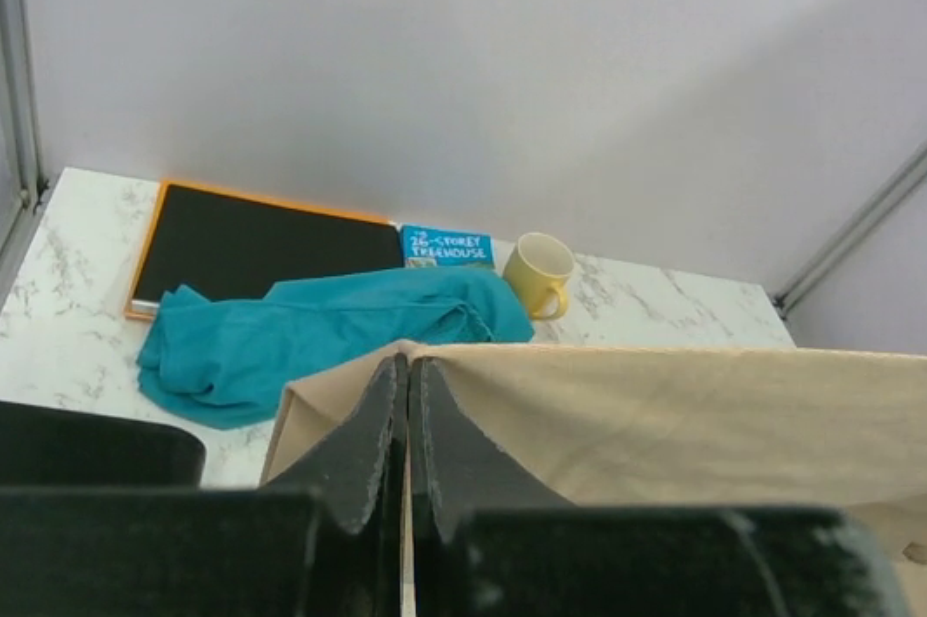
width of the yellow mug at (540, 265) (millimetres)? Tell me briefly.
My estimate is 78 mm.

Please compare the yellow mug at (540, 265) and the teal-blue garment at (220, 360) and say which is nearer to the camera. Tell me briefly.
It looks like the teal-blue garment is nearer.

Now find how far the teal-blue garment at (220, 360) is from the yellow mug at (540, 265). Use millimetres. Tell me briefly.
roughly 441 mm

